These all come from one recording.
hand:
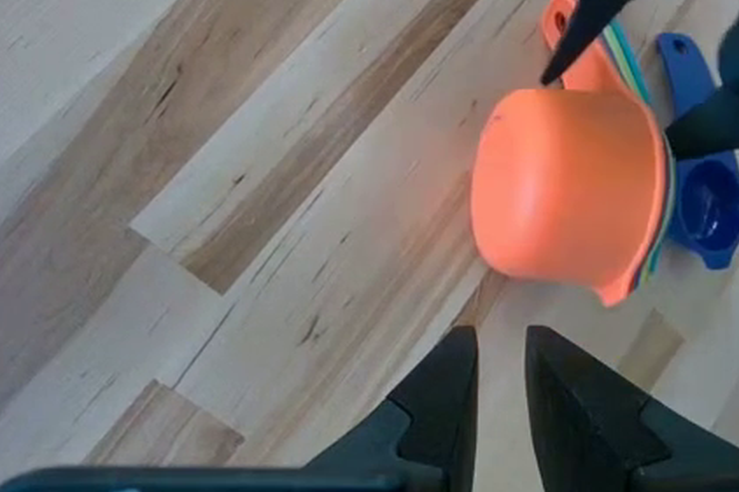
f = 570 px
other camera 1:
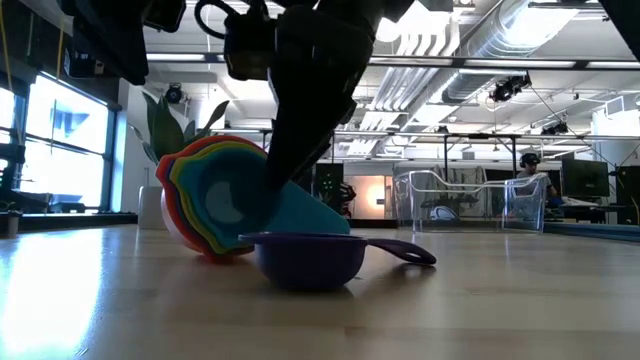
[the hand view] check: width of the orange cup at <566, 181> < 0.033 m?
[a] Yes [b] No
[b]
